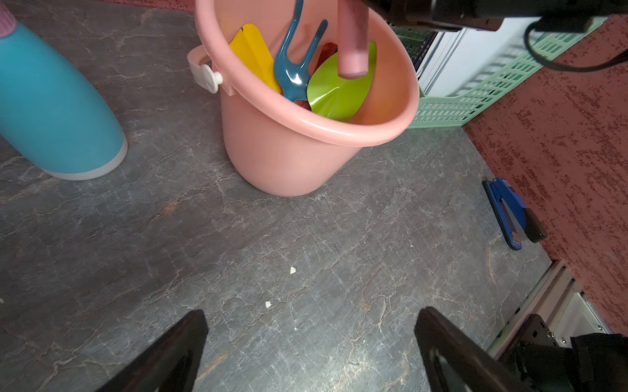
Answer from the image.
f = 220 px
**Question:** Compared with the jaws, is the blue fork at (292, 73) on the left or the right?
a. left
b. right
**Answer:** a. left

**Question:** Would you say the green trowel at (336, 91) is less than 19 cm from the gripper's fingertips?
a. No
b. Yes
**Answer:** a. No

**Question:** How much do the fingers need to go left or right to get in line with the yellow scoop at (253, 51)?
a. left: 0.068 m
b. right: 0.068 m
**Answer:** a. left: 0.068 m

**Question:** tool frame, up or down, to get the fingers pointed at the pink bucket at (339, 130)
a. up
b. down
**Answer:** a. up

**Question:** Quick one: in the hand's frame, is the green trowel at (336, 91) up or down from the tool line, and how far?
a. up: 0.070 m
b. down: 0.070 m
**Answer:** a. up: 0.070 m

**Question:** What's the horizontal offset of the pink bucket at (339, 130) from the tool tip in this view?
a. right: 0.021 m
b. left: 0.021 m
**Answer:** a. right: 0.021 m

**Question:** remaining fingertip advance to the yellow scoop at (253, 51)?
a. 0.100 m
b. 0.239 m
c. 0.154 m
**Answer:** b. 0.239 m

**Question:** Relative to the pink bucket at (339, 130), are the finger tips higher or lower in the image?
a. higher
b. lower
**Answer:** b. lower

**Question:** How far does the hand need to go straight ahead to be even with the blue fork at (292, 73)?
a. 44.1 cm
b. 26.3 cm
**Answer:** b. 26.3 cm

